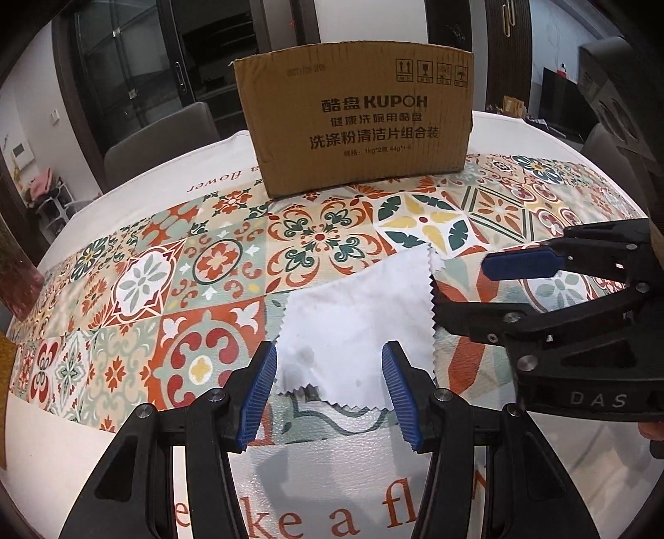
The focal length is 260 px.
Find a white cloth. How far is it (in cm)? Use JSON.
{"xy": [337, 326], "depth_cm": 14.8}
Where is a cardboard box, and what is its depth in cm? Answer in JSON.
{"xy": [358, 111], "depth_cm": 19.4}
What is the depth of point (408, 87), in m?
0.178
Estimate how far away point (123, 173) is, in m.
0.494
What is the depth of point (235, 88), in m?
2.264
